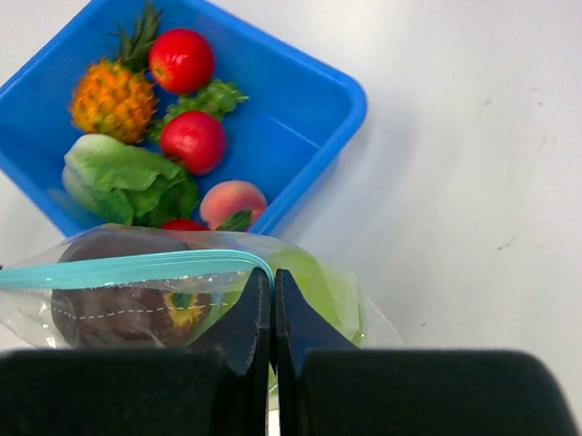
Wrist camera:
Range to the thin teal zipper strip at (117, 270)? A rough figure will do.
6 inches
Compute the depth of the blue rectangular plastic tray at (295, 137) in camera coordinates. A rough figure will do.
21 inches
Measure how far the thin teal zipper strip at (117, 270) and the blue rectangular plastic tray at (295, 137) are from each other. A rough figure will do.
16 inches
For the log: distance between the spot at (540, 47) and the spot at (179, 389)? A rough figure will do.
26 inches
